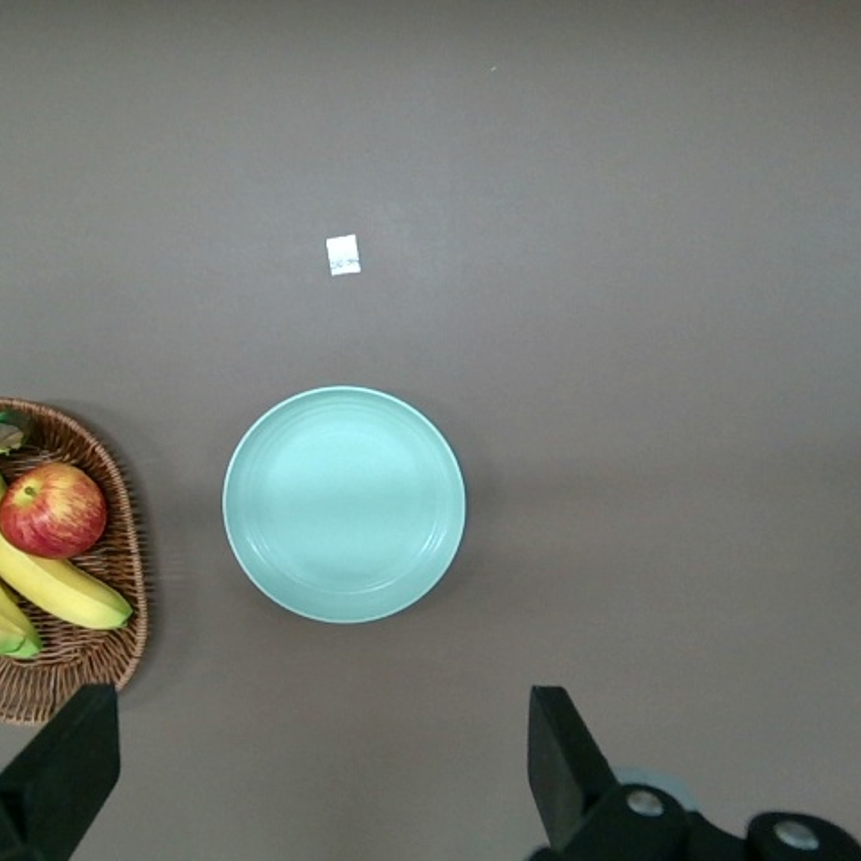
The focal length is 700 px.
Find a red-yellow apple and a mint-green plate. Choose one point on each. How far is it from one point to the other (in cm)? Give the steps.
Red-yellow apple: at (51, 512), depth ≈ 52.1 cm
Mint-green plate: at (341, 483), depth ≈ 58.6 cm
Difference in the image plane ≈ 21.7 cm
Depth difference = 58.6 − 52.1 = 6.5 cm
Distance = √(difference in the image plane² + depth difference²) = √(21.7² + 6.5²) = 22.7 cm
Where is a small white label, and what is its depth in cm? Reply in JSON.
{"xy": [341, 246], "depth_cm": 56.3}
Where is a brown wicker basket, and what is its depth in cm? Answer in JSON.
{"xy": [8, 689], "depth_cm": 60.1}
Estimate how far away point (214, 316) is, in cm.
57.3
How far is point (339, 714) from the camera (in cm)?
61.8
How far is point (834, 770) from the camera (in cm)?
61.5
